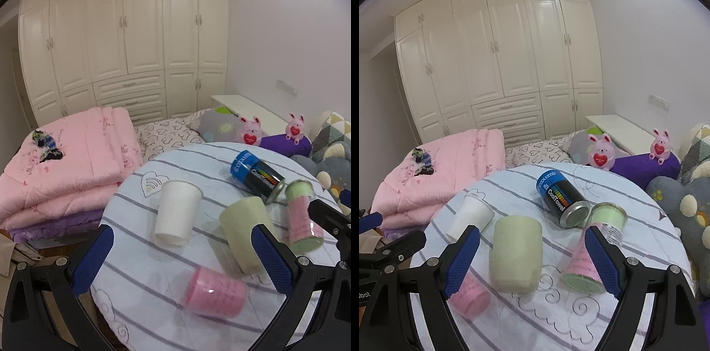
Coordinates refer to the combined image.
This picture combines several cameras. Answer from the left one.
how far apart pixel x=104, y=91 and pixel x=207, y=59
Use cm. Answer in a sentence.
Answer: The vector from pixel x=104, y=91 to pixel x=207, y=59 has a length of 121.5cm.
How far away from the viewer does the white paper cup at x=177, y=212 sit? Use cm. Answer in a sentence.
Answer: Along the camera's viewing axis, the white paper cup at x=177, y=212 is 23.6cm out.
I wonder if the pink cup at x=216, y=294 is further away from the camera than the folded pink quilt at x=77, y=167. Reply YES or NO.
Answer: NO.
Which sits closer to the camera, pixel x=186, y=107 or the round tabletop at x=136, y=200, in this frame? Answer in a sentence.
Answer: Weighing pixel x=186, y=107 against the round tabletop at x=136, y=200 for camera distance, the nearer is the round tabletop at x=136, y=200.
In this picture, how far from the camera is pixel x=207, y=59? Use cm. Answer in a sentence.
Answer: Seen from the camera, pixel x=207, y=59 lies at a depth of 157.3cm.
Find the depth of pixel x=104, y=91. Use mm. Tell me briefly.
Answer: The z-distance from the camera to pixel x=104, y=91 is 1492mm.
